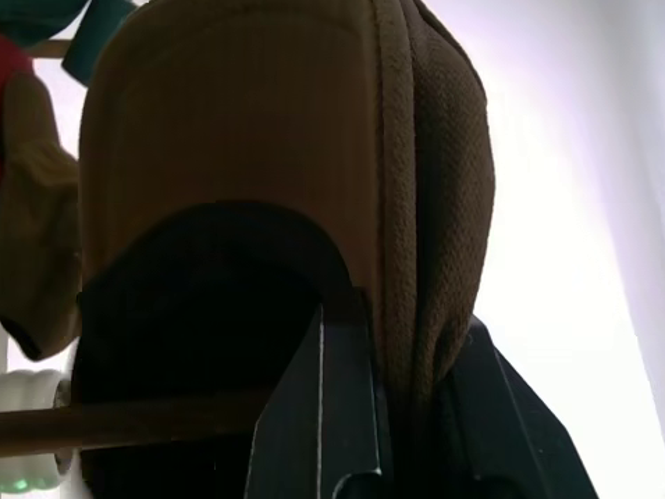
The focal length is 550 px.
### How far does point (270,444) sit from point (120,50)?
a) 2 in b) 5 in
b

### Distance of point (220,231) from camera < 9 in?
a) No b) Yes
b

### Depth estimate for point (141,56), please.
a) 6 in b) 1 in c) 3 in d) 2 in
a

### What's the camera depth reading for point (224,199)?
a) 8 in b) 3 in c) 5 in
c

